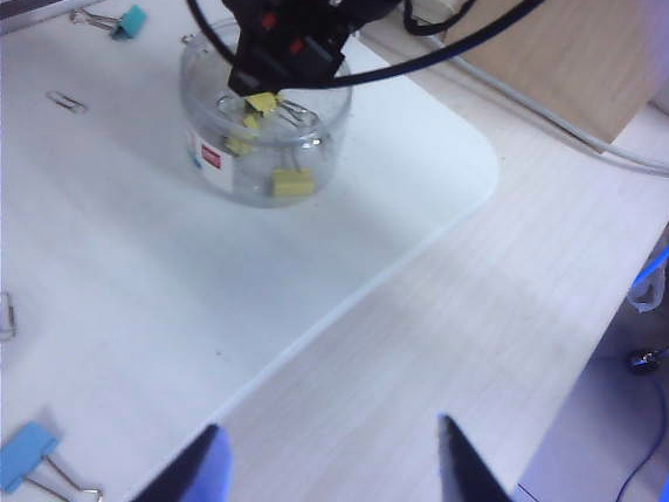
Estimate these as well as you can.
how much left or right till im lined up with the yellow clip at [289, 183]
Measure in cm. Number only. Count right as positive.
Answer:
-5.2
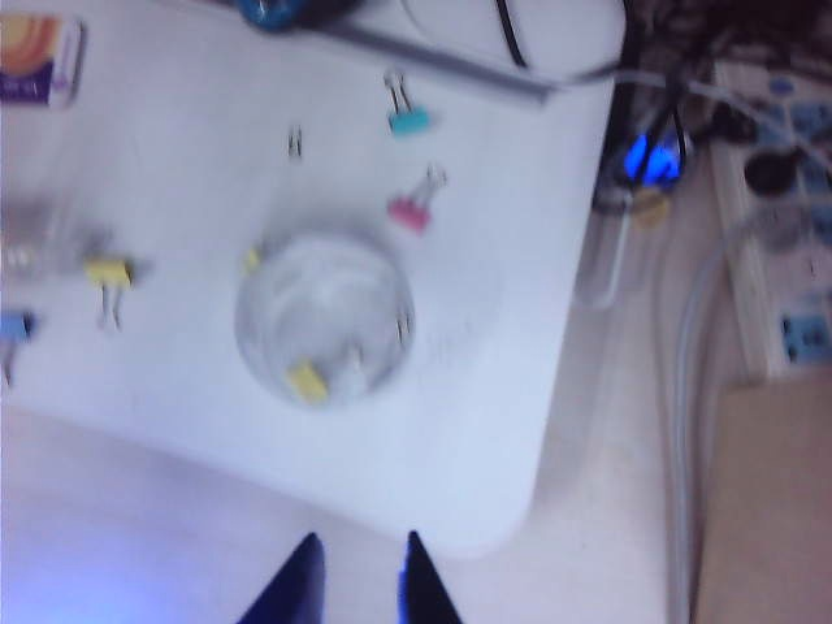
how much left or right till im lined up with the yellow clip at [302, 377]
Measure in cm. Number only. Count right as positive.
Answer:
-7.4
